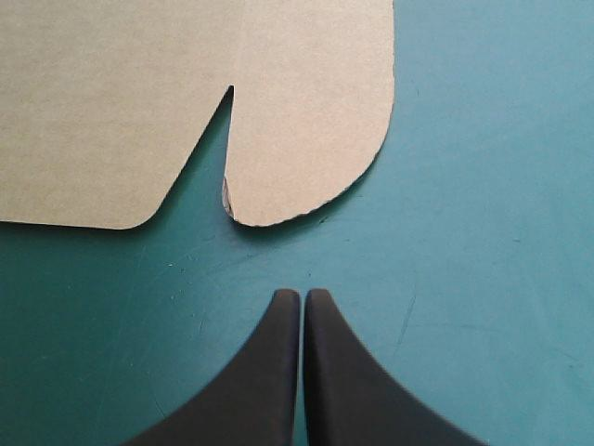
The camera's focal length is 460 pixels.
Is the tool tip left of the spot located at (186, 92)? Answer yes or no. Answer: no
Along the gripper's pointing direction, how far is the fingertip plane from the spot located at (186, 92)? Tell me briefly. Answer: 14.9 centimeters in the pointing direction.
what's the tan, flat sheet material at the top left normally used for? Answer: It looks like cardboard, which is normally used for packaging and making boxes.
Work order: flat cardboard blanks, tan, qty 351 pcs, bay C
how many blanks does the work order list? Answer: 351 pcs
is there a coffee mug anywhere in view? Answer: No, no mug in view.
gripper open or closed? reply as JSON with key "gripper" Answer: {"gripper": "closed"}
